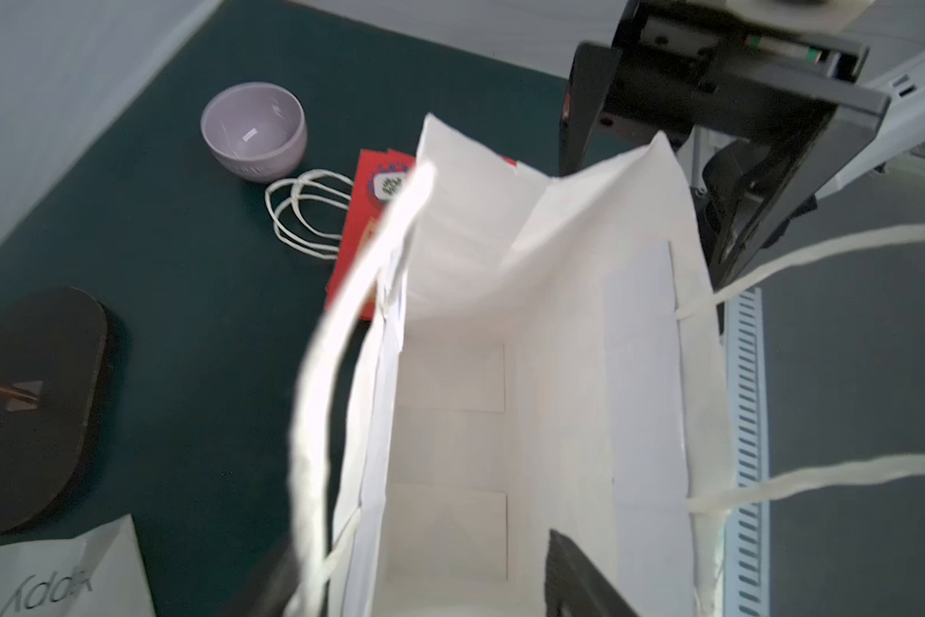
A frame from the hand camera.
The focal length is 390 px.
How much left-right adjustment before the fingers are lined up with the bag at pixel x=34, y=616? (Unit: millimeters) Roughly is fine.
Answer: Just about 245 millimeters to the left.
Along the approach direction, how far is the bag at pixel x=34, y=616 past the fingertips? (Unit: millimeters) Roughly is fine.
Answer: Close to 81 millimeters.
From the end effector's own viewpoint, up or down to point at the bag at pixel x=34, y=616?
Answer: Needs to go down.
